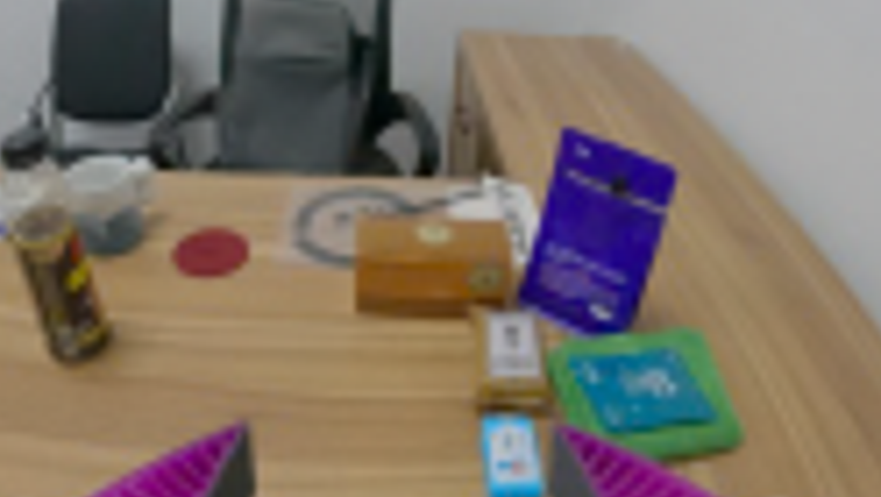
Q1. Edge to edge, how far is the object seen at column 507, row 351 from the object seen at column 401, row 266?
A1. About 22 mm

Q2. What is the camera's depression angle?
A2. About 36 deg

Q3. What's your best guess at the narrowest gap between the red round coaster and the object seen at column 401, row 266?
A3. About 148 mm

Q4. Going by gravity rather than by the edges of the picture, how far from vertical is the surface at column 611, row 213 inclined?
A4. About 12 deg

